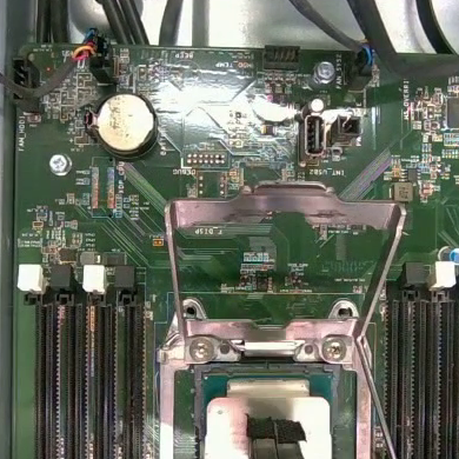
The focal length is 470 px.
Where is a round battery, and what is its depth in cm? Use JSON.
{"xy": [125, 124], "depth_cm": 16.2}
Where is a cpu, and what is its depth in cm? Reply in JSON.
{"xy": [225, 430], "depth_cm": 15.7}
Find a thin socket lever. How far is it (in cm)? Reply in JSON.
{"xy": [378, 406], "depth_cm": 16.9}
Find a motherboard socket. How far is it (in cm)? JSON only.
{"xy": [180, 403], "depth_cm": 16.6}
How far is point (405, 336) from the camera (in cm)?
16.9
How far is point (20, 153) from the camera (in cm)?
16.6
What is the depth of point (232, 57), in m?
0.170
